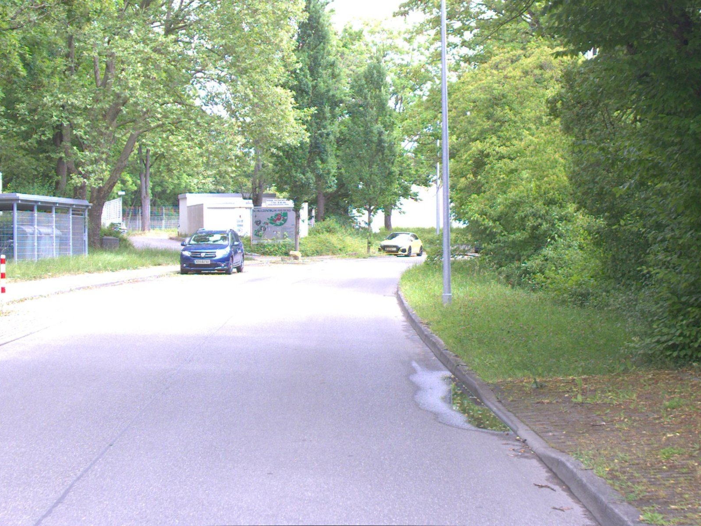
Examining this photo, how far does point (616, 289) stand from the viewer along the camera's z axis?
87.7ft

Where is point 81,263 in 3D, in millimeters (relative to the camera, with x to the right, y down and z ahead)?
(-8535, 1, 47488)

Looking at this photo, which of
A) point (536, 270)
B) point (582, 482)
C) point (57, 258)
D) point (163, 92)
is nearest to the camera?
point (582, 482)

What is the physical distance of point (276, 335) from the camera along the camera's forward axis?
21.9m

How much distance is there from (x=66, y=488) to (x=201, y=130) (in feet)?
166

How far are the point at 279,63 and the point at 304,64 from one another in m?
2.06

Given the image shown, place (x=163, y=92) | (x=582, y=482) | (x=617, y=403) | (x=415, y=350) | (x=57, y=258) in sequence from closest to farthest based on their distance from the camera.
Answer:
(x=582, y=482) < (x=617, y=403) < (x=415, y=350) < (x=57, y=258) < (x=163, y=92)

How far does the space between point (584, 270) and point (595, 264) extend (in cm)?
46

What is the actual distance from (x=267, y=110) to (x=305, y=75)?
27.0 ft

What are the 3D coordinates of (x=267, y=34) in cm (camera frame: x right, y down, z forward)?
(-323, -887, 5852)

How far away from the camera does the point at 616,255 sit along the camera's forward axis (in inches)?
1058

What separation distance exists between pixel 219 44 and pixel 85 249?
10.9 m

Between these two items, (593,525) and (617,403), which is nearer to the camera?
(593,525)

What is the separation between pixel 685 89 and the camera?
13498 millimetres

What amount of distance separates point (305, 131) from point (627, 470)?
54863 mm

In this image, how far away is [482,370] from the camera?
1589cm

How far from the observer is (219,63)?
58.1 m

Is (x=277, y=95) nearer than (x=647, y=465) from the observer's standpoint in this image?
No

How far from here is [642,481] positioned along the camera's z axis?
8718 millimetres

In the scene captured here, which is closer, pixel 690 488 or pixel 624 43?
pixel 690 488

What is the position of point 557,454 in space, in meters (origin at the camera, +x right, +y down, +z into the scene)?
(1.42, 1.30, 10.32)

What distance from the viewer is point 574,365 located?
618 inches

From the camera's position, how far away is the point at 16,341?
19.7m
